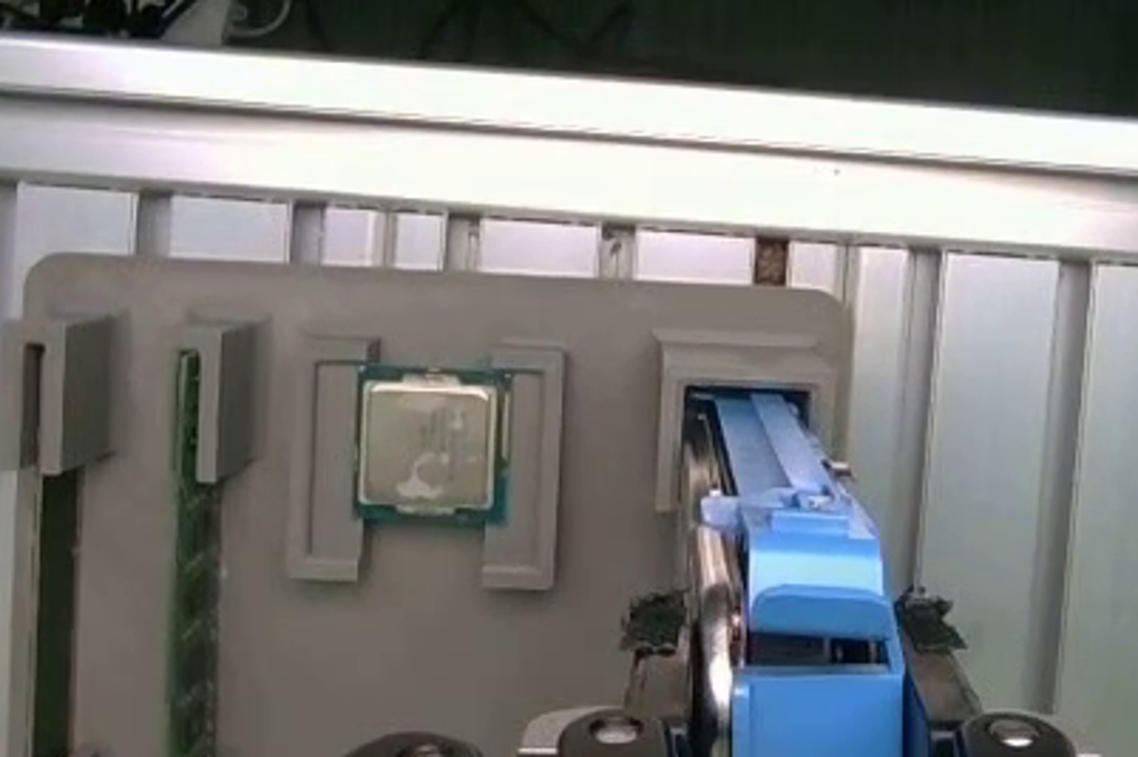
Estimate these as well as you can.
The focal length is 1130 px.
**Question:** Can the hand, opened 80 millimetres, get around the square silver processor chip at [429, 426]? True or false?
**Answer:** True.

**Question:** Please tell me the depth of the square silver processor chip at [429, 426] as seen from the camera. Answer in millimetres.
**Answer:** 269 millimetres.

